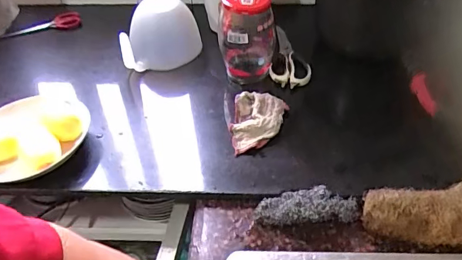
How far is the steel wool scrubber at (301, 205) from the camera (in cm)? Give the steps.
Edge pixels: (254, 208), (361, 204)
Physical size ≈ 14.1 cm
Size in pixels = √((361 − 254)² + (208 − 204)²) = 107 px
Focal length ≈ 430 px
Distance from the camera = focal length × physical size / size in pixels = 430 × 14.1 / 107 = 56.7 cm
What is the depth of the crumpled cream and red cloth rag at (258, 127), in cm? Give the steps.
Edge pixels: (244, 91), (244, 153)
Physical size ≈ 9.8 cm
Size in pixels = 153 − 91 = 62 px
Distance from the camera = focal length × physical size / size in pixels = 430 × 9.8 / 62 = 68.0 cm
